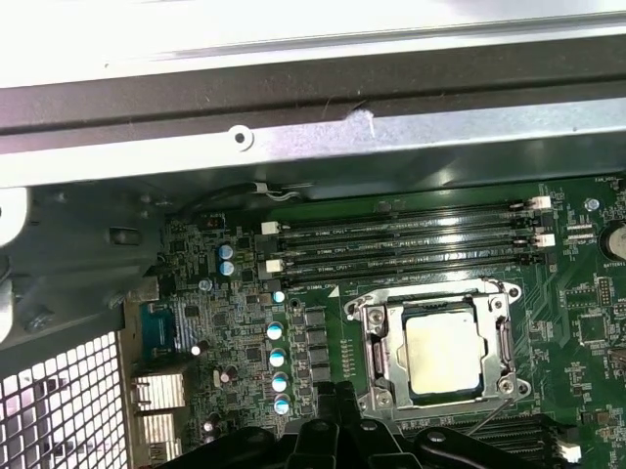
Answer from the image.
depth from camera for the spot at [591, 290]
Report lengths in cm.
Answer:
22.4 cm, roughly.
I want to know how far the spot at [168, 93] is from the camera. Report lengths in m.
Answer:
0.072 m or so.
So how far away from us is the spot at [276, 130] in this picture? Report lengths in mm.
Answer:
I'd estimate 73 mm.
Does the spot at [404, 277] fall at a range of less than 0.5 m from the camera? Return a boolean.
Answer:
true
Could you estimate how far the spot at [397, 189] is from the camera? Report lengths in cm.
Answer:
The camera is 20.8 cm from the spot at [397, 189].
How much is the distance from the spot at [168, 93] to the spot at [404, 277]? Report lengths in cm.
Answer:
About 17.5 cm, straight-line.
